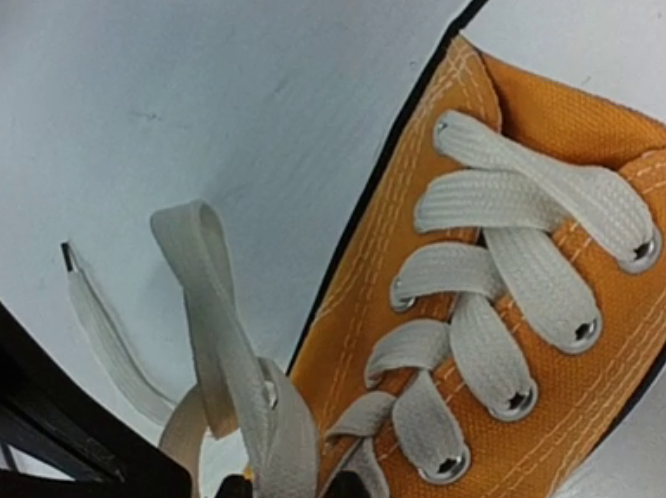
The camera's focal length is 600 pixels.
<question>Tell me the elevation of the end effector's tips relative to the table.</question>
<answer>Approx. 7.2 cm</answer>
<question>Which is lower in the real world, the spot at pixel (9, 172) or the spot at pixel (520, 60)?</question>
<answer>The spot at pixel (9, 172)</answer>
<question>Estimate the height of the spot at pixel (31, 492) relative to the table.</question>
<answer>Approx. 10.0 cm</answer>
